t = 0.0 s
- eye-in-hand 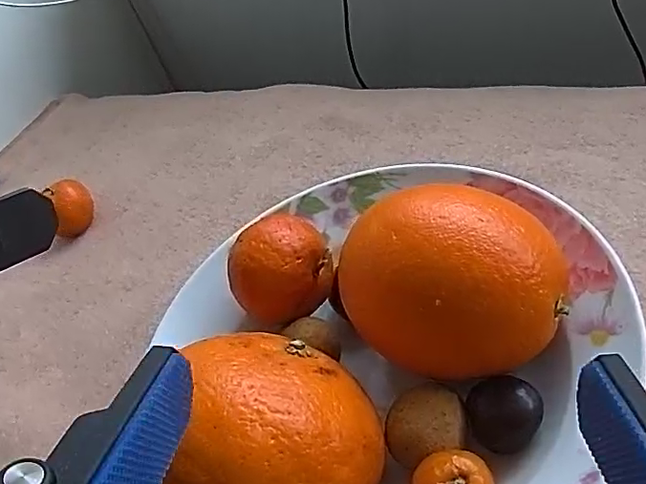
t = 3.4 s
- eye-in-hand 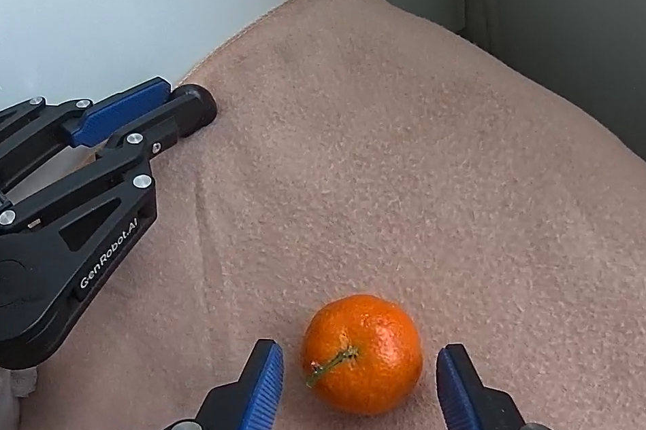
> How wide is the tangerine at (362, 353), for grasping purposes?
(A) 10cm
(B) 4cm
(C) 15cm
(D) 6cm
(B)
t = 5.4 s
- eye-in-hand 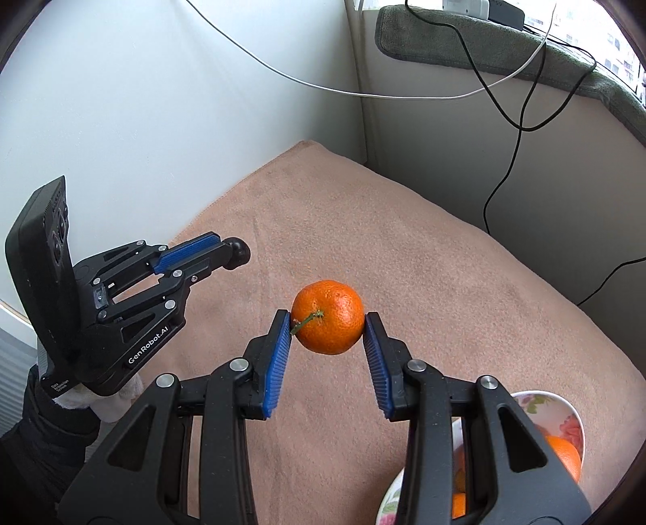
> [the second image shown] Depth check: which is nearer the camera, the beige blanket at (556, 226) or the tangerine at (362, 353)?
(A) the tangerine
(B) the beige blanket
(A)
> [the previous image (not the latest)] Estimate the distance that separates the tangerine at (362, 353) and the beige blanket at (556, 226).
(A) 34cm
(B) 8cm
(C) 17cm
(B)
